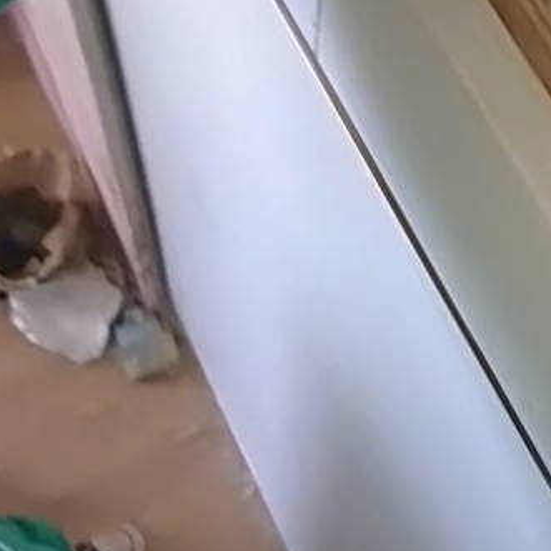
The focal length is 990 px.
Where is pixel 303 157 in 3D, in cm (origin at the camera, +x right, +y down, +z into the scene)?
(3.8, -15.6, 132.4)

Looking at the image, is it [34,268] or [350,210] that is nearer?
[350,210]

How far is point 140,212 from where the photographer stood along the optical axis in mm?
1417

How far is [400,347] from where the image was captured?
1.33 metres

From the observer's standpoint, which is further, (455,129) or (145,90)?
(145,90)

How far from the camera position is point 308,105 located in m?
1.29

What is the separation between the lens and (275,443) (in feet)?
4.78

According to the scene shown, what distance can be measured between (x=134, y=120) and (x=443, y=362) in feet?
1.72

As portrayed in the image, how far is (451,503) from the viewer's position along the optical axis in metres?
1.29

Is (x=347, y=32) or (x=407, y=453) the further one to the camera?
(x=407, y=453)

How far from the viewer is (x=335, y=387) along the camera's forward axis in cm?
138.5

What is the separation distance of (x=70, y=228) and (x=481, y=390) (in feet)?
2.39

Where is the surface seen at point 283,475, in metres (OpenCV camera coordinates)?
(0.013, 0.296, 1.459)

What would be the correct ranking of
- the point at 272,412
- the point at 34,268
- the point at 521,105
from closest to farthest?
the point at 521,105, the point at 272,412, the point at 34,268

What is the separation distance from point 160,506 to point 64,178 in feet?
1.78

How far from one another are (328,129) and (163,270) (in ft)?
1.13

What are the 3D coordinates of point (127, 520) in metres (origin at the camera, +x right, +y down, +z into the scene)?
(-0.227, 0.377, 1.527)

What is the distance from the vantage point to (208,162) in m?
1.36

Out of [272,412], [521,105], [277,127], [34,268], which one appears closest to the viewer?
[521,105]

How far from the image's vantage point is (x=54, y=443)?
1574mm

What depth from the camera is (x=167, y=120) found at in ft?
4.40

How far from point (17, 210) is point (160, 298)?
290 millimetres

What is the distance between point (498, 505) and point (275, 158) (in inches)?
21.20
